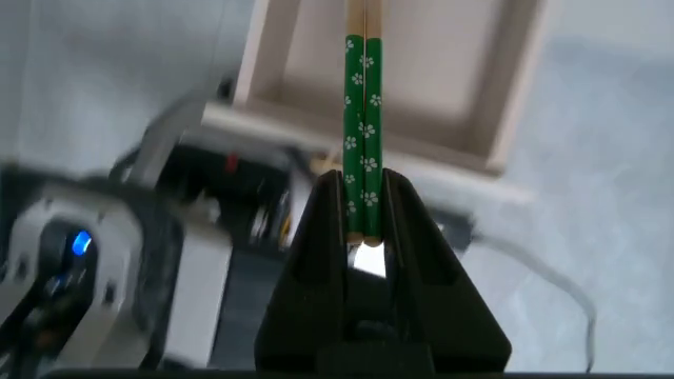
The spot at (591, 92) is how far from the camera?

~878mm

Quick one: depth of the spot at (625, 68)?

~860mm

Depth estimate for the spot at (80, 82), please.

~1031mm

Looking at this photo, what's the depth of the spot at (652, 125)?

~875mm

